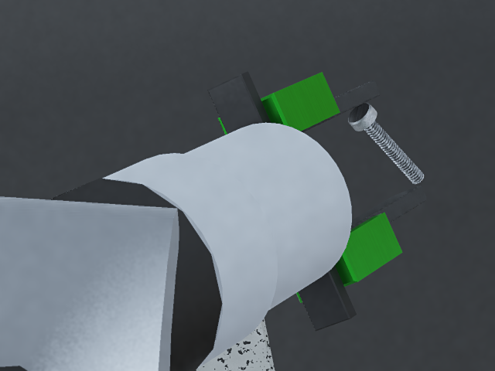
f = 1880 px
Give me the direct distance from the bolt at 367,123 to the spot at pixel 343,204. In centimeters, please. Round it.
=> 9 cm
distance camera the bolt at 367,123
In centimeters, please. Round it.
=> 75 cm
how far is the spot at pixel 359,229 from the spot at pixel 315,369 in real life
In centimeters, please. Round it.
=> 102 cm
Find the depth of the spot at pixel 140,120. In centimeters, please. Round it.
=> 184 cm
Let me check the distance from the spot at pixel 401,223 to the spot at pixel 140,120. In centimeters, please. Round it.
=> 28 cm
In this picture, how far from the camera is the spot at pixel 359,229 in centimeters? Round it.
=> 69 cm
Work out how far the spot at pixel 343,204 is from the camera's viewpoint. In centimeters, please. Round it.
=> 66 cm
